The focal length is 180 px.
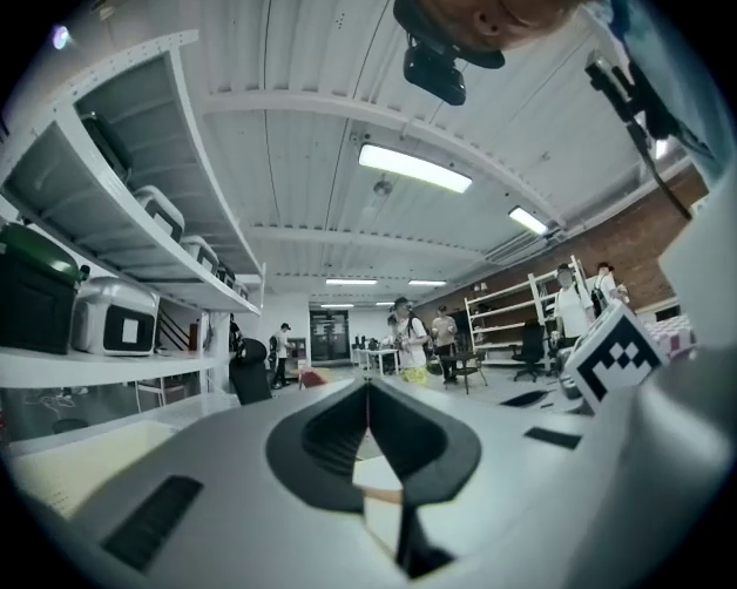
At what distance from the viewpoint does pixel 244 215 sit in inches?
82.96

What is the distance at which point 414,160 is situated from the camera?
1.258 m

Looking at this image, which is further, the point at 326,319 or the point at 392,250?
the point at 326,319

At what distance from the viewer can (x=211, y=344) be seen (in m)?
1.406

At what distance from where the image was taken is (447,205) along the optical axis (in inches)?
91.32

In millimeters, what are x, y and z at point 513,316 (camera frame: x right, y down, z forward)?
(3571, 549, 3609)

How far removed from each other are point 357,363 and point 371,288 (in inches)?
88.38

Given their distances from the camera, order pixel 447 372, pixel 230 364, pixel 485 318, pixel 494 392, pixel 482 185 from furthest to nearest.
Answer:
pixel 485 318 > pixel 447 372 > pixel 494 392 > pixel 482 185 > pixel 230 364

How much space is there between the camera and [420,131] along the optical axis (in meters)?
1.107

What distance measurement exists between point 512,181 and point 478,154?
676 millimetres

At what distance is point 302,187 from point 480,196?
2.429m

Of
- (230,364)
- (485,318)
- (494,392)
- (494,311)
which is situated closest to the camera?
(230,364)

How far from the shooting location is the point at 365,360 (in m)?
5.139

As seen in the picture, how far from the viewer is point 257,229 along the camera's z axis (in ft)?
7.826

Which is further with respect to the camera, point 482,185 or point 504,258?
point 504,258

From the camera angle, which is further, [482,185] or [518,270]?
[518,270]

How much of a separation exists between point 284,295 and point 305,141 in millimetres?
4118

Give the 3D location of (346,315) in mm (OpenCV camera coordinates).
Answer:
(-633, 600, 5074)

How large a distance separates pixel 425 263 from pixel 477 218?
5.819 ft

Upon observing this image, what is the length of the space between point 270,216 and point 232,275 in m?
1.467

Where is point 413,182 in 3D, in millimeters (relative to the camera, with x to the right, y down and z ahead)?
(557, -1385, 1914)

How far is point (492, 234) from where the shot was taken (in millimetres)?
3034

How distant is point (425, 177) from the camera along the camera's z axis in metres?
1.437
